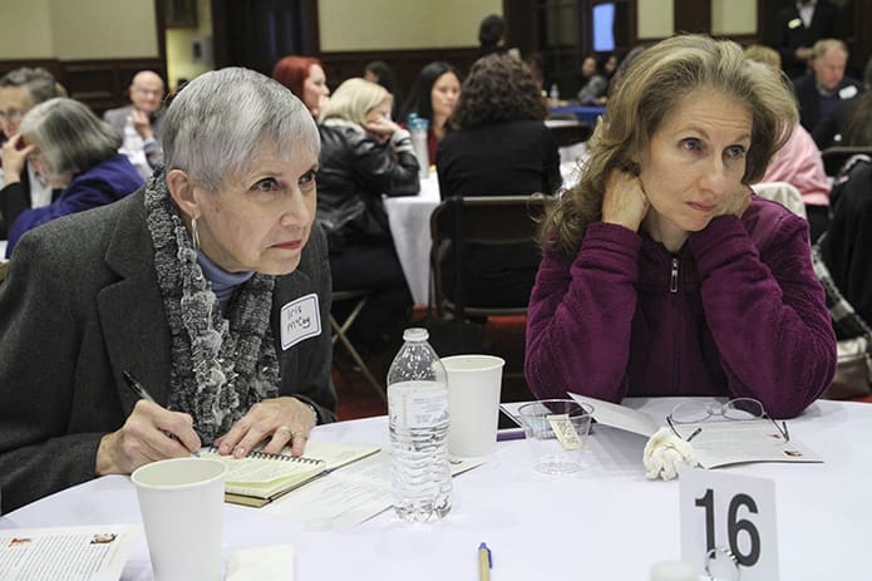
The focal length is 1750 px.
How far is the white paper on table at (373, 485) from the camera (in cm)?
196.8
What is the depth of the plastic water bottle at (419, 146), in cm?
619.5
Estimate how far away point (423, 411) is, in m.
1.920
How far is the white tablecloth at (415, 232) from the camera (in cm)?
510.5
